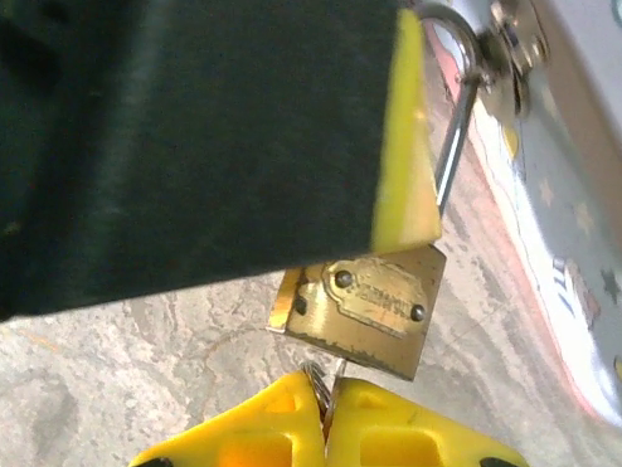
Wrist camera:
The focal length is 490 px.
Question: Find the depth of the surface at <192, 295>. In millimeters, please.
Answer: It's about 152 millimeters away.

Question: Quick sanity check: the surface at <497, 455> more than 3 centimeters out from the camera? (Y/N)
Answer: Y

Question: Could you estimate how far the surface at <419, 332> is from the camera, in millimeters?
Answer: Depth: 90 millimeters.

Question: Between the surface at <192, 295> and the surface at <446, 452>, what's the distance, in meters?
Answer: My estimate is 0.102 meters.

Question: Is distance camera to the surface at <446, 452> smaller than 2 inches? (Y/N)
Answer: N

